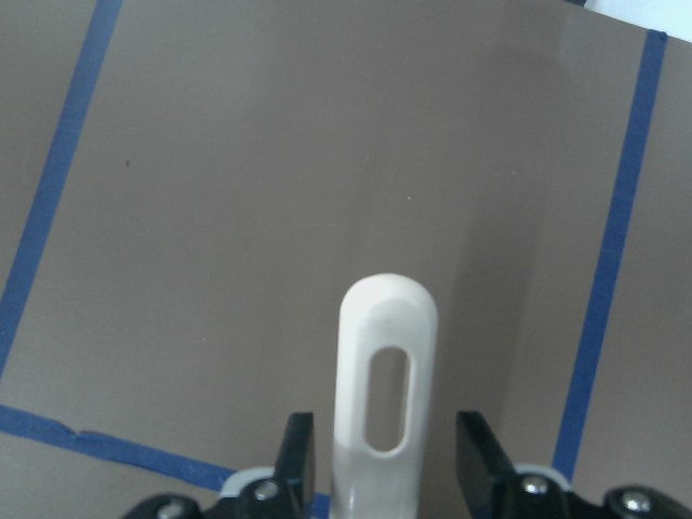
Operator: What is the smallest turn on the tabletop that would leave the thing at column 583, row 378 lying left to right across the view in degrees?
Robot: 75 degrees
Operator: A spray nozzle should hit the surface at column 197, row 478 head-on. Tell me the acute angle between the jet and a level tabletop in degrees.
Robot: 90 degrees
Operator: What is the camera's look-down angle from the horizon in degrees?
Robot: 85 degrees
